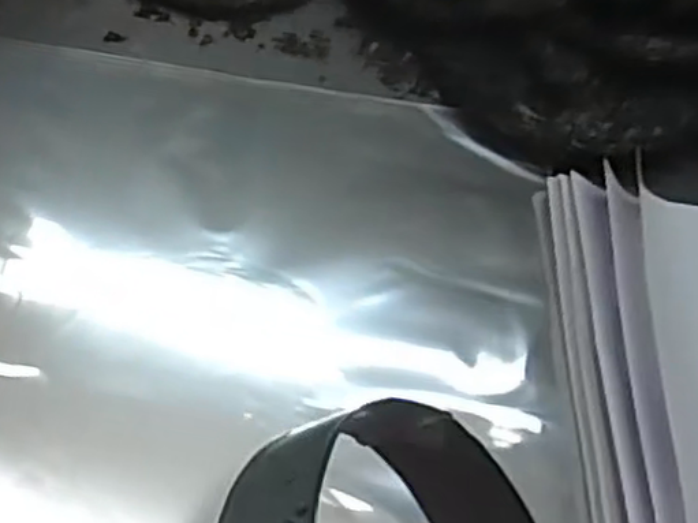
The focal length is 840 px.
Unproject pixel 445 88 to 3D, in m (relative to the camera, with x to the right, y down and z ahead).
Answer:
(0.062, -0.123, 0.617)

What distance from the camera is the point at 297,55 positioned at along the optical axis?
0.607 metres

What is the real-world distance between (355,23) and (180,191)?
0.202 meters

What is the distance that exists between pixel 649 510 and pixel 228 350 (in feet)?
0.704

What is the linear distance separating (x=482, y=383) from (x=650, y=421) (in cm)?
7.9

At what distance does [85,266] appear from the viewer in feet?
1.579

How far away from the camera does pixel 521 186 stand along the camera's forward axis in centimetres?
61.0

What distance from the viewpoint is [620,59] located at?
0.611 m

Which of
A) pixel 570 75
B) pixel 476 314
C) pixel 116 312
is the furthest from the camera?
pixel 570 75

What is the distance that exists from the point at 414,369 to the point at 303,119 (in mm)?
179

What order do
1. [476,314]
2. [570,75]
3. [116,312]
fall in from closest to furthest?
[116,312]
[476,314]
[570,75]

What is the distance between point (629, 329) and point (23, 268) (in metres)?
0.336

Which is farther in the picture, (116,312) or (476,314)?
(476,314)

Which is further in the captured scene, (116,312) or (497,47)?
(497,47)

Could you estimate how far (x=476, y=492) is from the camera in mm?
436

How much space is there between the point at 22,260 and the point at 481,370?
0.269 m

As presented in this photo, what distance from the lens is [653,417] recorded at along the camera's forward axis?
502mm

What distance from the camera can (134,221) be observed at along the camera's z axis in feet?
1.670

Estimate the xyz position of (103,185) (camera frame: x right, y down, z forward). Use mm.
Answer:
(-155, -48, 516)

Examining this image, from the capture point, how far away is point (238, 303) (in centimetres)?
49.4

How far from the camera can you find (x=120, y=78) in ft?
1.799

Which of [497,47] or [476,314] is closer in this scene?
[476,314]

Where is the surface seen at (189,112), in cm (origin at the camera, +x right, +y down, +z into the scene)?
(-10.6, -9.9, 55.1)
